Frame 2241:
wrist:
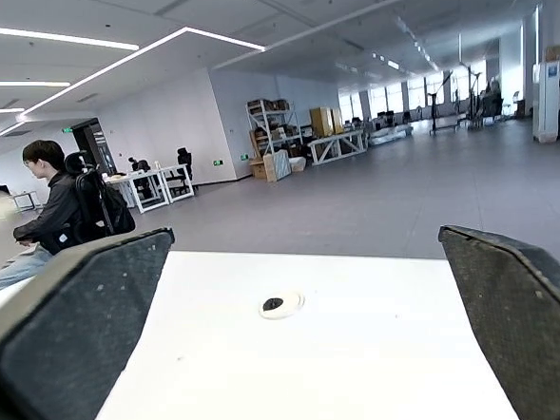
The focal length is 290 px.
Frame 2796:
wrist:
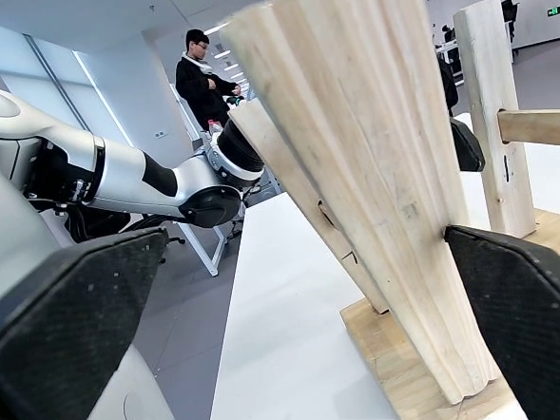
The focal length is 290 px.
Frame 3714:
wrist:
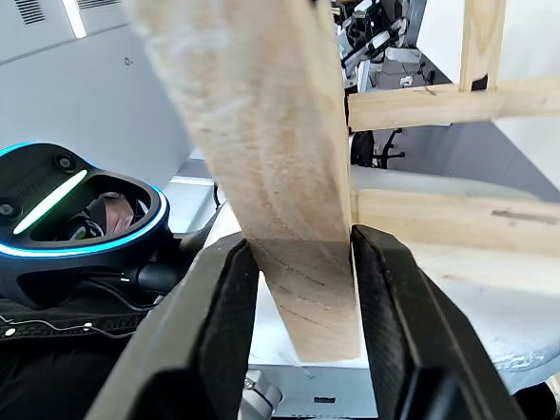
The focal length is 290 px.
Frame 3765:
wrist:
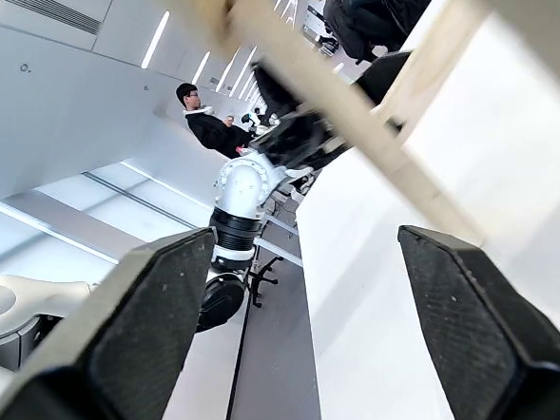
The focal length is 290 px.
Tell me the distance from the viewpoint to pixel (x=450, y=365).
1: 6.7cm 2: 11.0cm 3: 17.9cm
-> 1: 6.7cm
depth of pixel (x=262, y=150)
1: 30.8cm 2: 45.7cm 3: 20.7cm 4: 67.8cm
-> 1: 30.8cm
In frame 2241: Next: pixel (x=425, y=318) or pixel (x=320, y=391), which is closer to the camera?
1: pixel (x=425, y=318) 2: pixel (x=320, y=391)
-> 2: pixel (x=320, y=391)
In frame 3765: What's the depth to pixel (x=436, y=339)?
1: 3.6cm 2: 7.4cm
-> 2: 7.4cm
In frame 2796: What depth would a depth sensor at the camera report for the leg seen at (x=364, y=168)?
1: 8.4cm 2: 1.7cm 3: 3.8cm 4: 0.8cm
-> 1: 8.4cm
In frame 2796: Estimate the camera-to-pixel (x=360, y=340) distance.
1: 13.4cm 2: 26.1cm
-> 2: 26.1cm
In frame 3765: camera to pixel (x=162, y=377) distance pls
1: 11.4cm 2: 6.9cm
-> 2: 6.9cm
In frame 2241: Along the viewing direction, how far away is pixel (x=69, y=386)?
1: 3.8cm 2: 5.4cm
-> 2: 5.4cm
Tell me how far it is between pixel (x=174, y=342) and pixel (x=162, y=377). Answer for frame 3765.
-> 0.8cm
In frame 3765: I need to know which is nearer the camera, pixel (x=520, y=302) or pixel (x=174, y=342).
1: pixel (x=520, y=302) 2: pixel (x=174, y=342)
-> 1: pixel (x=520, y=302)
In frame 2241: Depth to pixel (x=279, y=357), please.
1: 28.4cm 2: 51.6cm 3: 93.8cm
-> 1: 28.4cm
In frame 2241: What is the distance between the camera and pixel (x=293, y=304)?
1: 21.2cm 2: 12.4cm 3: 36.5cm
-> 3: 36.5cm
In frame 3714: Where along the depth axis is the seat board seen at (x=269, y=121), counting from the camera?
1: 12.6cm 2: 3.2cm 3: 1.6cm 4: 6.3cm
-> 4: 6.3cm
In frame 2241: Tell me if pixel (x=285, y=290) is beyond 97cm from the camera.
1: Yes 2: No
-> 2: No
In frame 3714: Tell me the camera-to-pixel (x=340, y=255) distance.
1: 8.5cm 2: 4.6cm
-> 1: 8.5cm
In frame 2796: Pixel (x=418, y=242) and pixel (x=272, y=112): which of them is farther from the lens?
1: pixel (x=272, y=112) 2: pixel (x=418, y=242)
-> 2: pixel (x=418, y=242)
